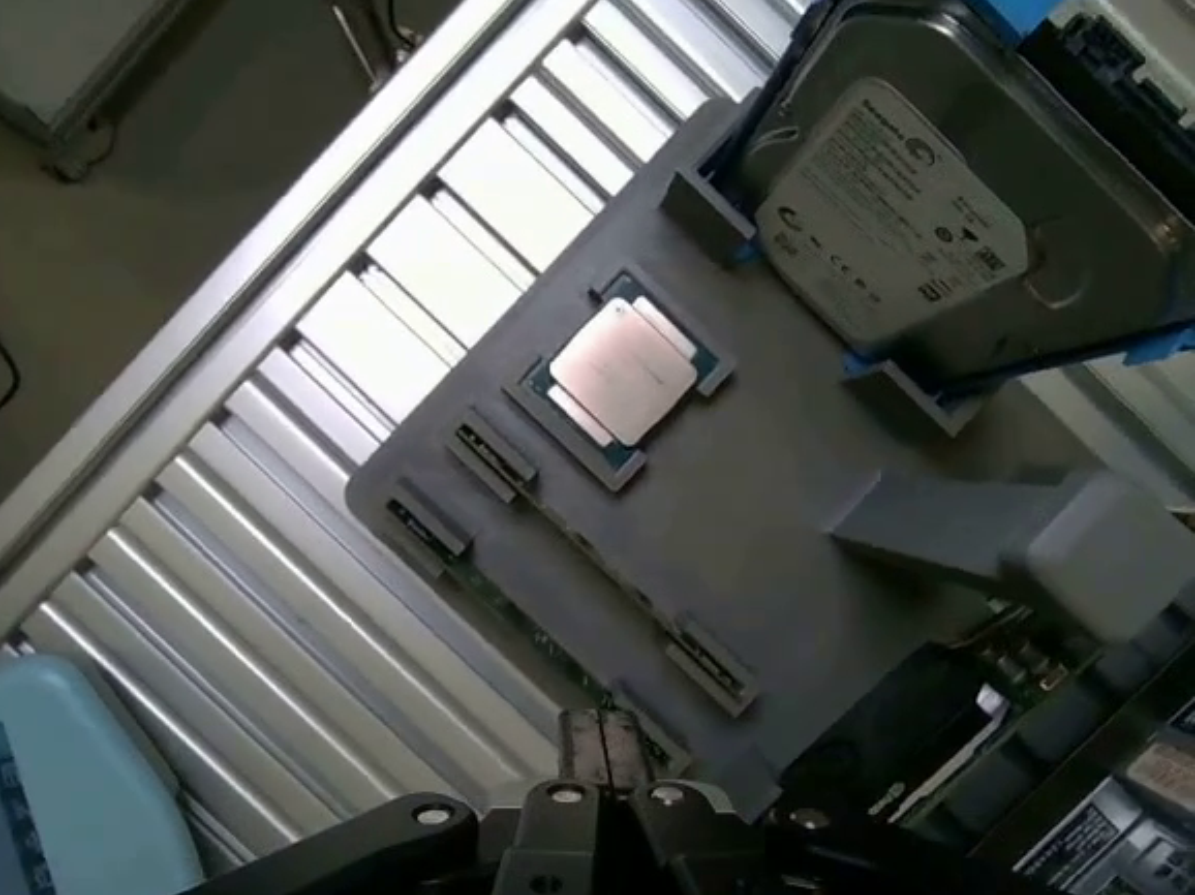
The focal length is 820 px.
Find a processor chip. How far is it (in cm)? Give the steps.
Location: (623, 371)
Opposite edges: (577, 419), (670, 325)
Apparent size = sqrt((670 - 577)^2 + (419 - 325)^2) = 132 px
Physical size ≈ 4.7 cm
Depth = focal length * physical size / apparent size = 820 * 4.7 / 132 = 29.2 cm
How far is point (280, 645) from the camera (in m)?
0.321
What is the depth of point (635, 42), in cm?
30.7
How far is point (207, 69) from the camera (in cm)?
116.8
